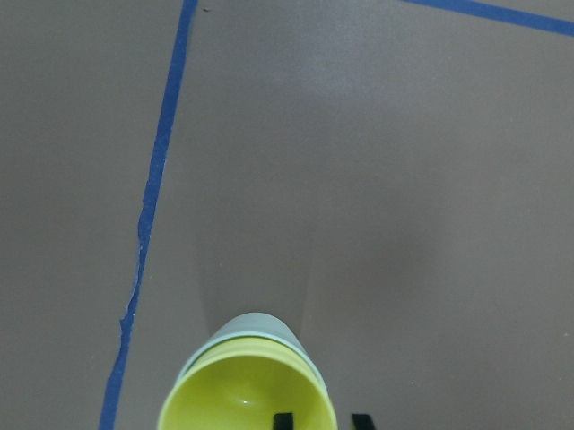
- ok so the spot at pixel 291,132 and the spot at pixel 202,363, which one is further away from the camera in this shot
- The spot at pixel 291,132
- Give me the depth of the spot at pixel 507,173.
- 11.7 inches
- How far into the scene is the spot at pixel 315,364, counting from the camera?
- 11.5 inches
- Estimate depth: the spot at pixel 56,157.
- 11.1 inches
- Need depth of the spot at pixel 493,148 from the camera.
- 11.6 inches
